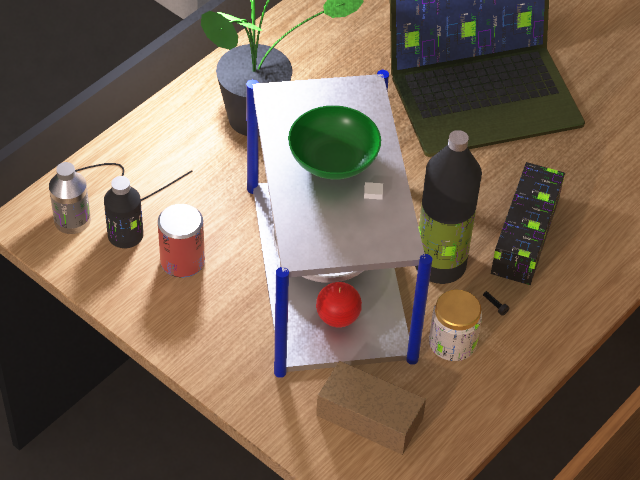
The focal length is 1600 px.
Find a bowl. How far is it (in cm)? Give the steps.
Location: (334, 141)
Opposite edges: (288, 142), (380, 142)
Apparent span = 380 − 288 = 92 px
True span ≈ 14.2 cm
Distance from the camera = focal length × true span / apparent span = 1600 × 14.2 / 92 = 247.0 cm
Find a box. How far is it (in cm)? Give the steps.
Location: (527, 223)
Opposite edges: (507, 216), (548, 230)
Apparent span = √((548 − 507)² + (230 − 216)²) = 43 px
True span ≈ 7.3 cm
Distance from the camera = focal length × true span / apparent span = 1600 × 7.3 / 43 = 271.6 cm
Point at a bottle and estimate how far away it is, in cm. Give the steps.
Location: (123, 214)
Opposite edges: (105, 213), (141, 210)
Apparent span = √((141 − 105)² + (213 − 210)²) = 36 px
True span ≈ 6.1 cm
Distance from the camera = focal length × true span / apparent span = 1600 × 6.1 / 36 = 271.1 cm
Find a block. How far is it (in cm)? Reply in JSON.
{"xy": [373, 190], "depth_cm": 242.6}
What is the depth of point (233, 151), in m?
2.833
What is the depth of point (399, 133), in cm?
287.3
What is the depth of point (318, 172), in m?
2.406
